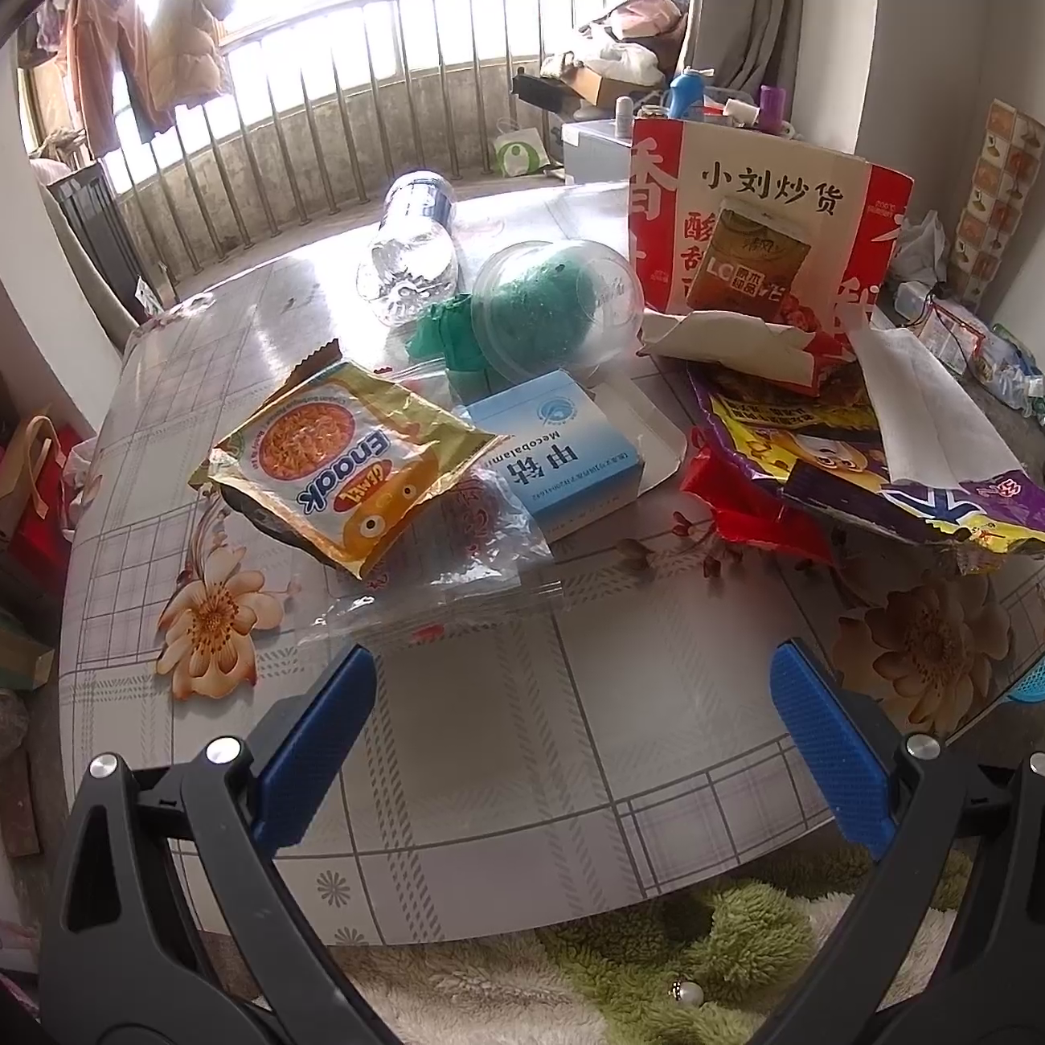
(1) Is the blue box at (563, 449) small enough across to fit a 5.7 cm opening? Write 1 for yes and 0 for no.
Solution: 0
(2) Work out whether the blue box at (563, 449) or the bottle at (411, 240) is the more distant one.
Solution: the bottle
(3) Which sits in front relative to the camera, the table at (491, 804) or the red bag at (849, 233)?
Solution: the table
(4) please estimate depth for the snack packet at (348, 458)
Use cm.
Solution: 18.2 cm
